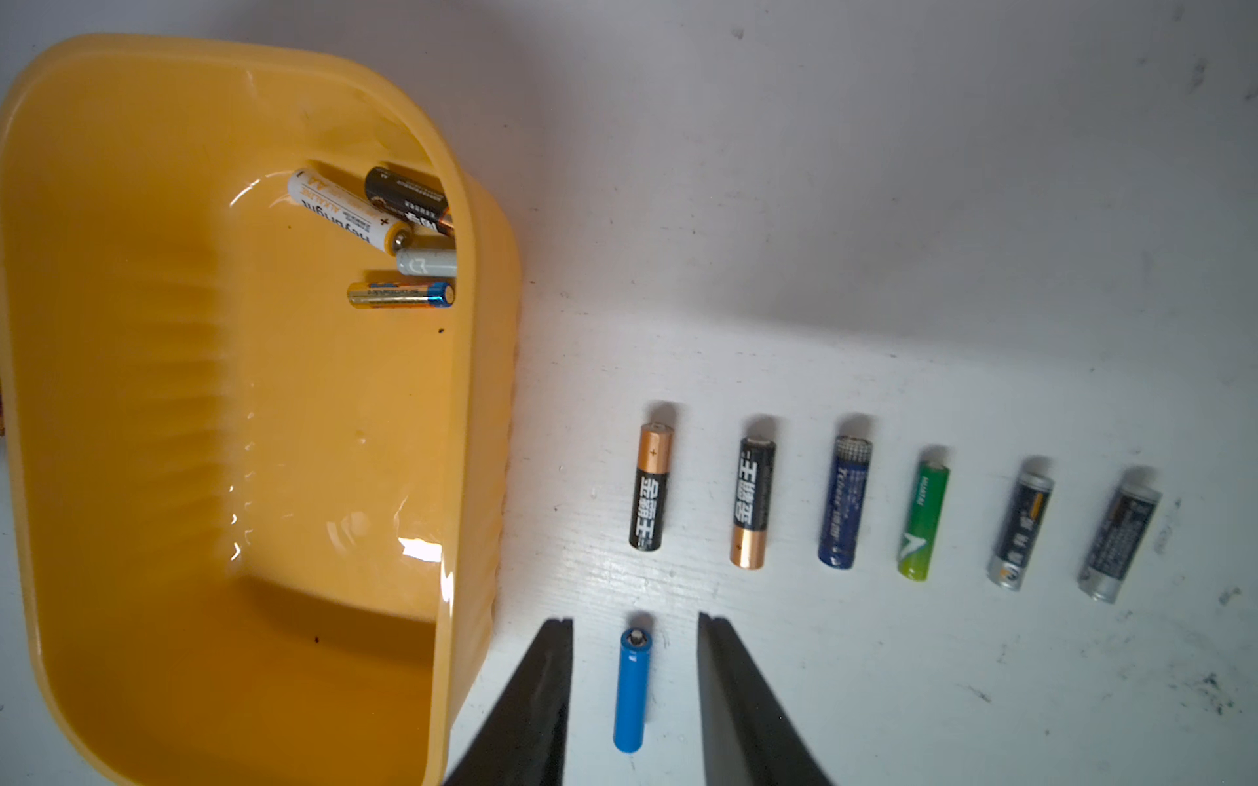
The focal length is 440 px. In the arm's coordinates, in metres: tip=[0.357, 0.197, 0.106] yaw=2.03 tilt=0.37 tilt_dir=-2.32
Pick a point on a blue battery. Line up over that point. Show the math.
Blue battery: pixel (631, 692)
Where the gripper would land: (658, 500)
Error right in the image: about -0.010 m
Error up in the image: about -0.082 m
Image right, in the arm's axes = (cos(yaw), sin(yaw)) = (cos(2.03), sin(2.03)) = (-0.443, 0.896)
Image up, in the arm's axes = (-sin(yaw), cos(yaw)) = (-0.896, -0.443)
Move = error right * image right + error up * image up = -0.010 * (-0.443, 0.896) + (-0.082) * (-0.896, -0.443) = (0.078, 0.027) m
Target = tip + move = (0.357, 0.197) + (0.078, 0.027) = (0.435, 0.224) m
Length of the move = sqrt(0.078^2 + 0.027^2) = 0.083 m
Lined up before the move (within 0.02 m)? 0.083 >= 0.02, so no
